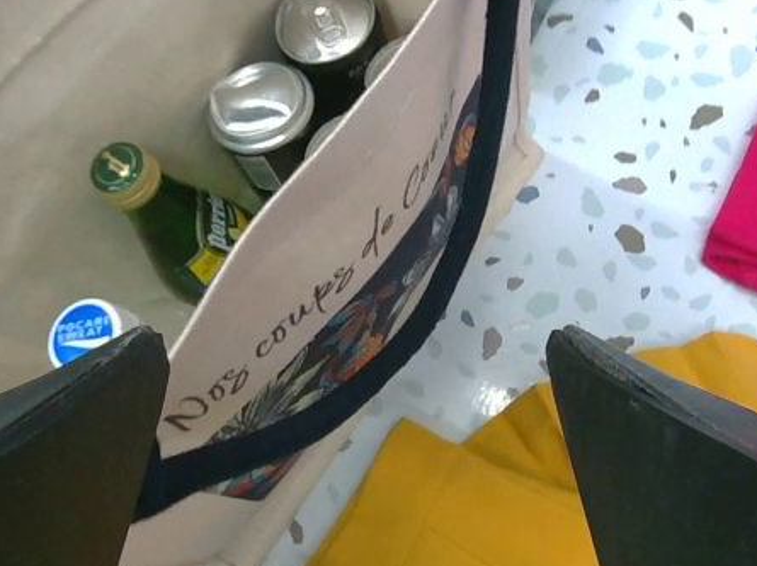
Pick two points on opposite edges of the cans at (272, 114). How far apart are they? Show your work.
Physical size ≈ 5.3 cm
Edge pixels: (229, 150), (311, 84)
Apparent size = √((311 - 229)² + (150 - 84)²) = 105 px
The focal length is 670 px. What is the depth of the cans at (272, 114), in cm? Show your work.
Depth = focal length · physical size / apparent size = 670 · 5.3 / 105 = 33.8 cm
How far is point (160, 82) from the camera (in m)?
0.323
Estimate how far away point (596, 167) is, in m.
0.444
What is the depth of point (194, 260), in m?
0.341
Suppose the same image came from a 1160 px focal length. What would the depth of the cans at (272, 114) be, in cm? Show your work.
Depth = focal length · physical size / apparent size = 1160 · 5.3 / 105 = 58.6 cm
